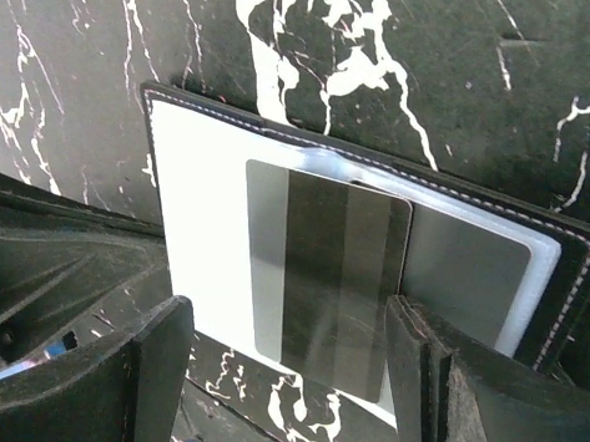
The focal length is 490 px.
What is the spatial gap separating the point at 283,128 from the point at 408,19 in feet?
0.16

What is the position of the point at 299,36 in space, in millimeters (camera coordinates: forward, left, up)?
(141, -2, 52)

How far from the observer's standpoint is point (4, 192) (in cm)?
18.2

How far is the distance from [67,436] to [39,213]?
138 millimetres

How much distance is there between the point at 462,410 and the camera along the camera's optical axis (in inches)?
3.05

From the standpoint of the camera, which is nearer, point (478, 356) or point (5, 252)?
point (478, 356)

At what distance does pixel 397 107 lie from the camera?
13.1cm

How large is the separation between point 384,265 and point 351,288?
16 millimetres

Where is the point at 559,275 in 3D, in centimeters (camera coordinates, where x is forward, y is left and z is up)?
(11.5, -6.4, -1.3)

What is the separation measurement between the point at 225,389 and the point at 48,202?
0.13 metres

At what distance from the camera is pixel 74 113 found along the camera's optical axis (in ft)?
0.77

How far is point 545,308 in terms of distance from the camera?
120mm

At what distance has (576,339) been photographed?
125 millimetres

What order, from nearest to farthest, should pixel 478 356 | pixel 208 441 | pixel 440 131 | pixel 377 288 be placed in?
pixel 478 356 < pixel 440 131 < pixel 377 288 < pixel 208 441

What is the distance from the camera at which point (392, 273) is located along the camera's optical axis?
144 mm

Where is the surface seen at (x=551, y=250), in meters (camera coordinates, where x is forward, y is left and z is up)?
(0.114, -0.061, -0.007)

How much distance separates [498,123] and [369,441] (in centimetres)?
14.4

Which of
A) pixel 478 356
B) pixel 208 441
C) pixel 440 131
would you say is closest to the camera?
pixel 478 356

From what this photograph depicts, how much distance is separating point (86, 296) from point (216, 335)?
5.7 centimetres

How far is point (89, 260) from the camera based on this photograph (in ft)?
0.65

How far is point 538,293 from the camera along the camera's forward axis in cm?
12.0

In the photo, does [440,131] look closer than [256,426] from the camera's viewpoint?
Yes

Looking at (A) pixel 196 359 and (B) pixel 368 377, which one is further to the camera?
(A) pixel 196 359
